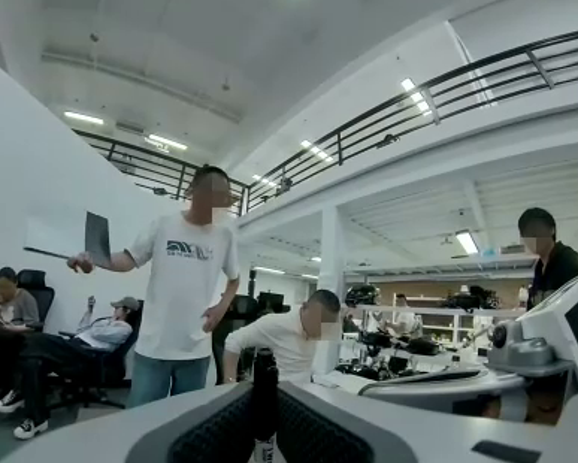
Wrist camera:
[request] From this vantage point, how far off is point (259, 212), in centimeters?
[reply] 410.0 centimeters.
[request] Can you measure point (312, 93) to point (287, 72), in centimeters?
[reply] 86.8 centimeters.
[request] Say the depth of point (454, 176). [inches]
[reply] 76.0 inches.
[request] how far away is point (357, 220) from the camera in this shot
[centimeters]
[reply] 375.8 centimeters.
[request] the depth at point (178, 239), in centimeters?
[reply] 102.8 centimeters.
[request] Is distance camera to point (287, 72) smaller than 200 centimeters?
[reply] No.
